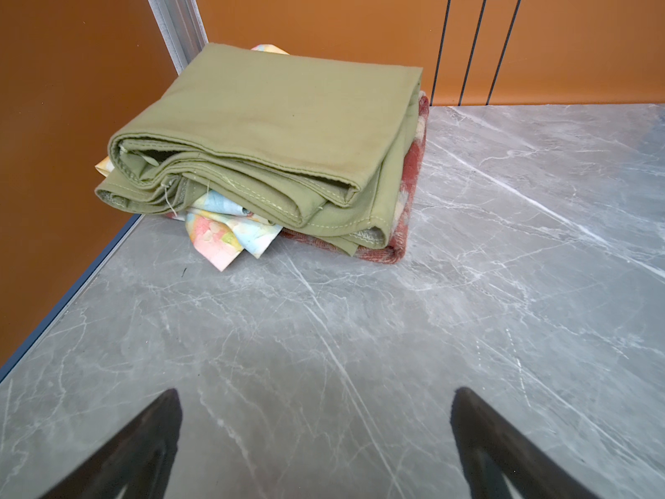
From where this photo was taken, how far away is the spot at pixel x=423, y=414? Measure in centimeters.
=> 15.2 centimeters
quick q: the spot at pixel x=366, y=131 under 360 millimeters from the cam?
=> Yes
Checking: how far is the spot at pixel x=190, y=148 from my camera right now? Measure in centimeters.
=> 15.9 centimeters
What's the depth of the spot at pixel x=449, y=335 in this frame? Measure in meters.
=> 0.178 meters
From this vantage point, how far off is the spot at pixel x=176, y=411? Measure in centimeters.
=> 8.8 centimeters
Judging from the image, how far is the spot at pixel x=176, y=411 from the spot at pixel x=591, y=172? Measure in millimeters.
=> 352 millimeters
